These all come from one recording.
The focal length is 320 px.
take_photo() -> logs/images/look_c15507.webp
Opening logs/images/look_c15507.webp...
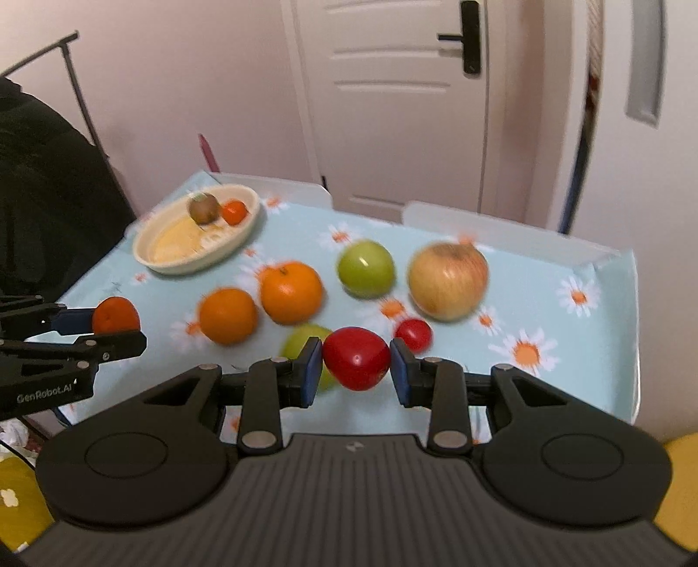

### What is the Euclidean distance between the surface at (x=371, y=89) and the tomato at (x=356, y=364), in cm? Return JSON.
{"value_cm": 128}

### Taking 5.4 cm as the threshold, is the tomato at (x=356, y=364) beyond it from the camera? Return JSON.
{"value": true}

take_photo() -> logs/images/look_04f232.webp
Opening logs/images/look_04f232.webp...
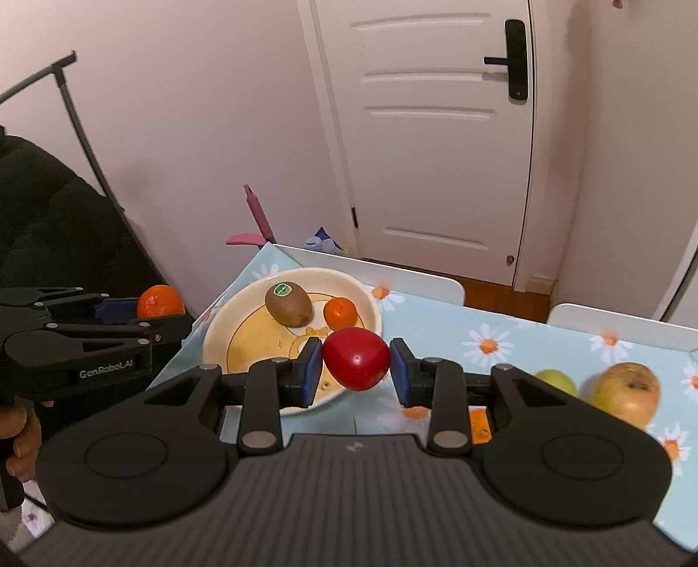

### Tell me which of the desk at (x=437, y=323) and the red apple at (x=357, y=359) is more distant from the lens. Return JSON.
{"value": "desk"}

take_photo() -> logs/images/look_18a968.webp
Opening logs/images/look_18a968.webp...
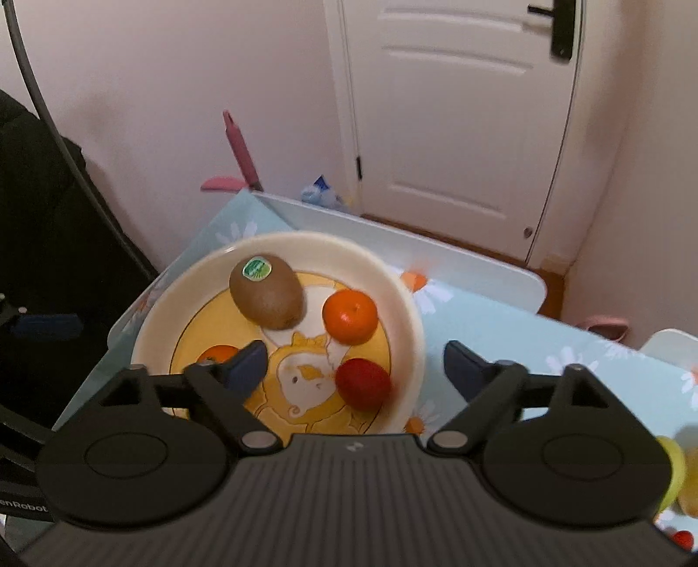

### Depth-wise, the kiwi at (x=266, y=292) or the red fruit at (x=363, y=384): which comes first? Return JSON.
{"value": "red fruit"}

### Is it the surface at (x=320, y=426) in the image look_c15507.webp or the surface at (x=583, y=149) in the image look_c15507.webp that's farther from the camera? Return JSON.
{"value": "surface at (x=583, y=149) in the image look_c15507.webp"}

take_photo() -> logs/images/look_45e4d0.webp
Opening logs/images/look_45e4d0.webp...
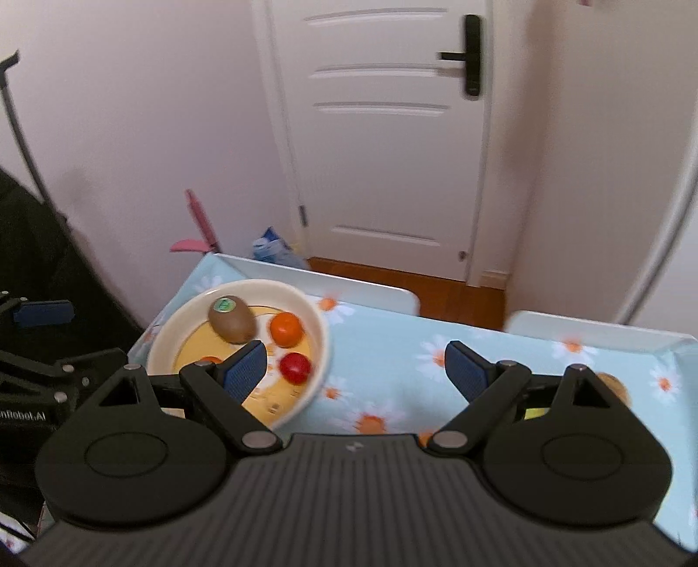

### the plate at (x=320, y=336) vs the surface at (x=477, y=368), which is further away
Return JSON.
{"value": "plate at (x=320, y=336)"}

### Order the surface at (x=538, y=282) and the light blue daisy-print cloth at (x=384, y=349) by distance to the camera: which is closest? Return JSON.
{"value": "light blue daisy-print cloth at (x=384, y=349)"}

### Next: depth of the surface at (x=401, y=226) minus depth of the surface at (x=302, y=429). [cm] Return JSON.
{"value_cm": 108}

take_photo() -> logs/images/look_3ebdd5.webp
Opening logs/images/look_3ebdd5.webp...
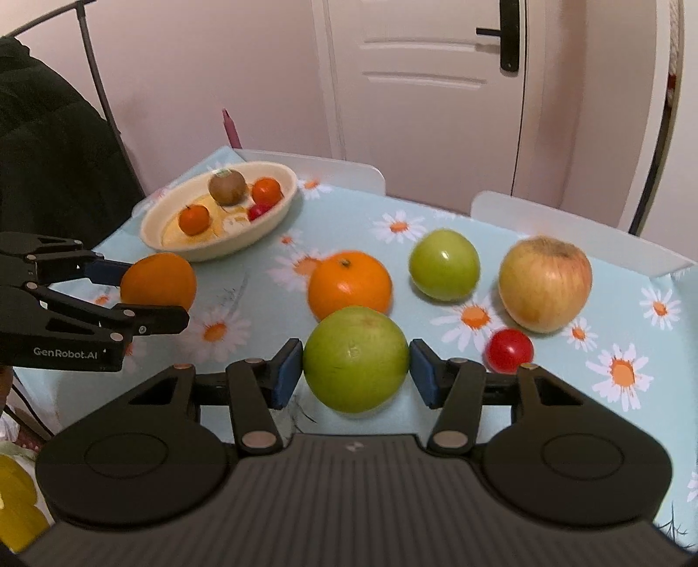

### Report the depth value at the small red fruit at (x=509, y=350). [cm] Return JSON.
{"value_cm": 19}

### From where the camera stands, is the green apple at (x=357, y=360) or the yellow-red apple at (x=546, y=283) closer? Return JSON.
{"value": "green apple"}

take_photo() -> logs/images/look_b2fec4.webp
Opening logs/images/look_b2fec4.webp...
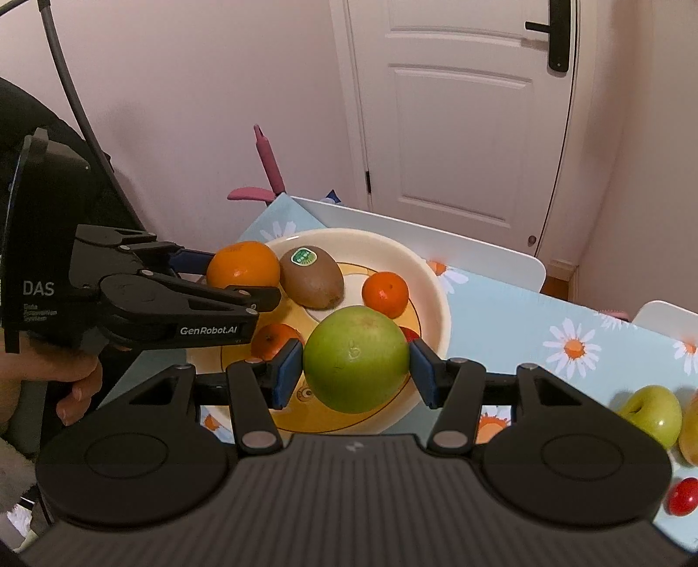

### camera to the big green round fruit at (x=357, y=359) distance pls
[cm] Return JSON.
{"value_cm": 12}

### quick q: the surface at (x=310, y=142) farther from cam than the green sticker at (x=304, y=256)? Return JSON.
{"value": true}

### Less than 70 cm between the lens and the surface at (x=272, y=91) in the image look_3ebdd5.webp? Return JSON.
{"value": false}

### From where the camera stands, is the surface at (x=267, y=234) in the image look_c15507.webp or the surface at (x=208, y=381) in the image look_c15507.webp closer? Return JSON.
{"value": "surface at (x=208, y=381) in the image look_c15507.webp"}

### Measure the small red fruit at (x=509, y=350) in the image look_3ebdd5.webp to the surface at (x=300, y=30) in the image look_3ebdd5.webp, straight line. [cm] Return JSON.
{"value_cm": 134}

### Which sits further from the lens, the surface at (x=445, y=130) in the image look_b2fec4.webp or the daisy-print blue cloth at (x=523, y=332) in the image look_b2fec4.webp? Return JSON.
{"value": "surface at (x=445, y=130) in the image look_b2fec4.webp"}

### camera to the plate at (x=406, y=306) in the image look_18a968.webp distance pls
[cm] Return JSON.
{"value_cm": 20}

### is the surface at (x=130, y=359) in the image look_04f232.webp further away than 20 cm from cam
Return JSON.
{"value": false}

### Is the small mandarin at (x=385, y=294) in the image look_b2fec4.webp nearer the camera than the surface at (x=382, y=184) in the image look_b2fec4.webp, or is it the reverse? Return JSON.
{"value": "small mandarin at (x=385, y=294) in the image look_b2fec4.webp"}

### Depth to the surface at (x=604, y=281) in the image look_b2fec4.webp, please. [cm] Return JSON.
{"value_cm": 75}

